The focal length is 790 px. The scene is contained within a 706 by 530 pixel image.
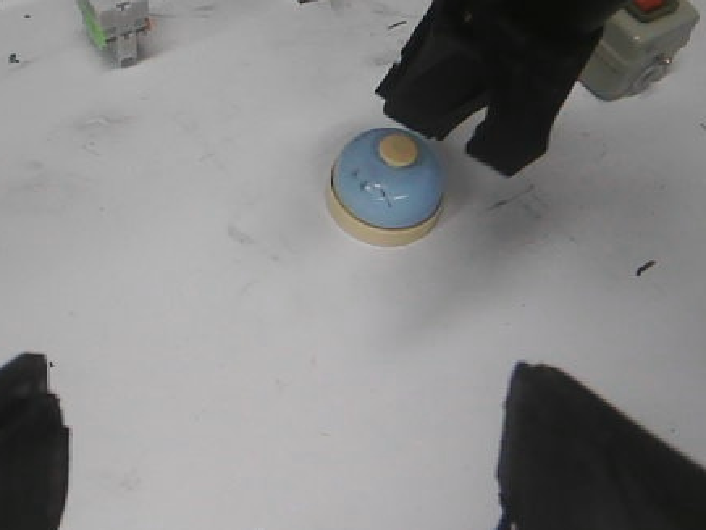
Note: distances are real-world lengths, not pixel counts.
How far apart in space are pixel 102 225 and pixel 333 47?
18.6cm

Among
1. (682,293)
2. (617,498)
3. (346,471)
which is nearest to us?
(617,498)

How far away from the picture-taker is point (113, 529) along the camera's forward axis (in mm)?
328

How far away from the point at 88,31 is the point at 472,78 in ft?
0.84

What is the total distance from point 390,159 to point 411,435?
13.4cm

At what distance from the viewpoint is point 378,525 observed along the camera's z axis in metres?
0.35

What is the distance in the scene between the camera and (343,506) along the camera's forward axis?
0.35 m

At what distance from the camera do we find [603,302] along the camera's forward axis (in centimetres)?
42.5

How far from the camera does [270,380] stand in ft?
1.22

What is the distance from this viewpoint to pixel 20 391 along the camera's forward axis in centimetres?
9.6

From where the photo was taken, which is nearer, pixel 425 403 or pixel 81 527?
pixel 81 527

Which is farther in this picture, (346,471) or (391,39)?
(391,39)

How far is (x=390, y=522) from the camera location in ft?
1.15

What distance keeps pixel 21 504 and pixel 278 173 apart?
0.35 meters

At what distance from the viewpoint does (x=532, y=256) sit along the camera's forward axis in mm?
432

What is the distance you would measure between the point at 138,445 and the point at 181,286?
81mm

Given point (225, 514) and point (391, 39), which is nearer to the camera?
point (225, 514)

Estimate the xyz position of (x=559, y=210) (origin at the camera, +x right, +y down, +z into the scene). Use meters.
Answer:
(0.115, -0.030, 0.451)

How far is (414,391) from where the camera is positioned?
0.38 m

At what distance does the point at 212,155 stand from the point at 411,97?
0.447ft

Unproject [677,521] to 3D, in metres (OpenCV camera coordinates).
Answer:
(0.031, 0.024, 0.079)

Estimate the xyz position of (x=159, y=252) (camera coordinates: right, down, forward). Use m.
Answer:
(-0.098, -0.006, 0.396)

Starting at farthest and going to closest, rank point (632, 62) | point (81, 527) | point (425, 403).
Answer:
point (632, 62) → point (425, 403) → point (81, 527)
